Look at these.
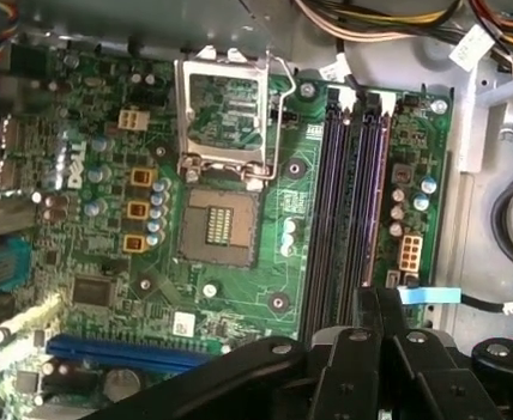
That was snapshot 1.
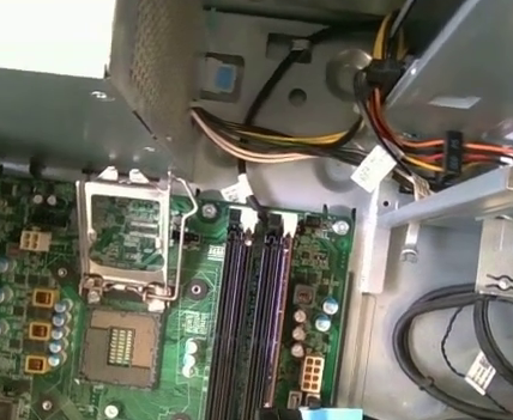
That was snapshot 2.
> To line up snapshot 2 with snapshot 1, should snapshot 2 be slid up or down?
up
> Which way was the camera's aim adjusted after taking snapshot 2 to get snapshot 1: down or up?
down
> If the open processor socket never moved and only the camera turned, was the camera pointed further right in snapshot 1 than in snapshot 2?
no
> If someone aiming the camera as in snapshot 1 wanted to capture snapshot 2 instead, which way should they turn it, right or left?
right
